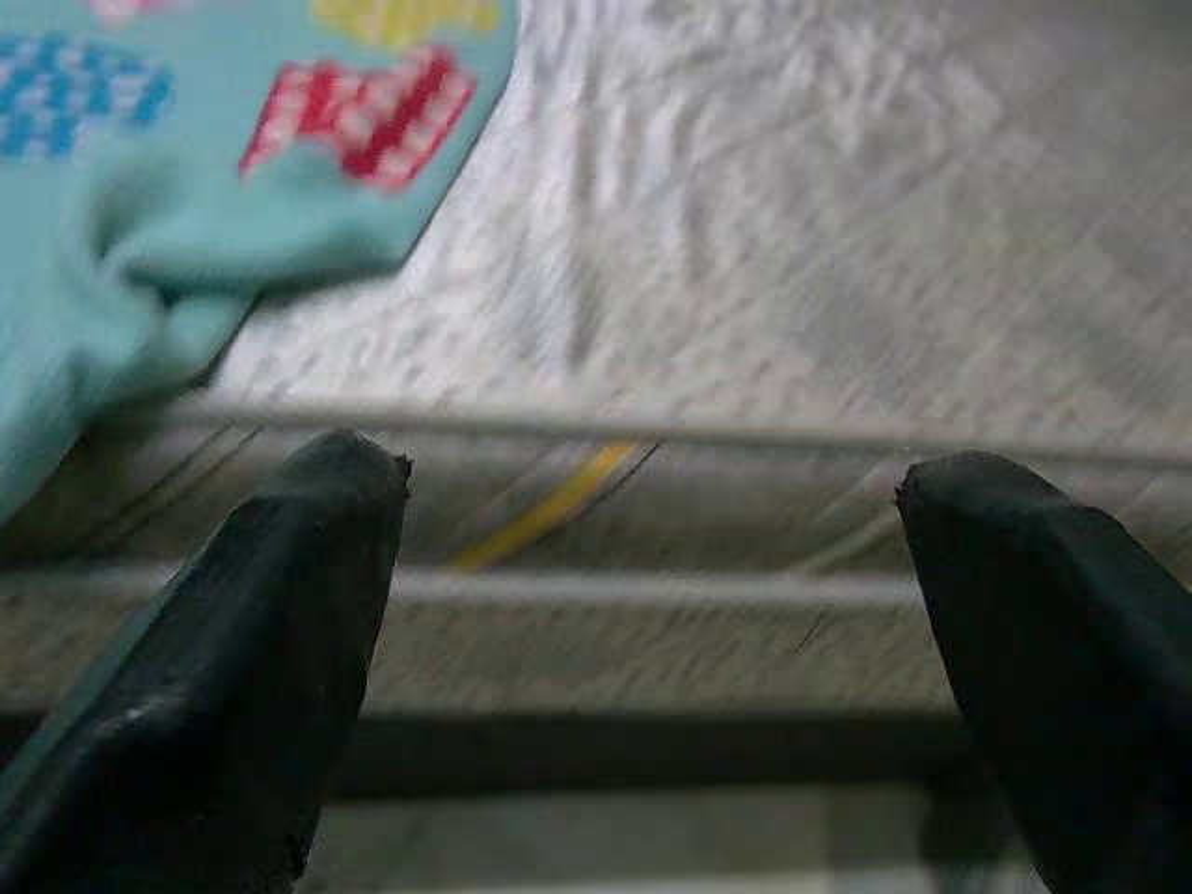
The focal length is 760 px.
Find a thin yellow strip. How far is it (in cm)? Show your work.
Pixel: (585, 485)
Edge pixels: (468, 569), (637, 444)
Size in the image = sqrt((637 - 468)^2 + (569 - 444)^2) = 210 px
Actual size ≈ 8.3 cm
Depth = focal length * actual size / size in the image = 760 * 8.3 / 210 = 30.0 cm
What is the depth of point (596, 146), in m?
0.48
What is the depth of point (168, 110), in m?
0.41
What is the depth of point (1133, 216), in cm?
54.9
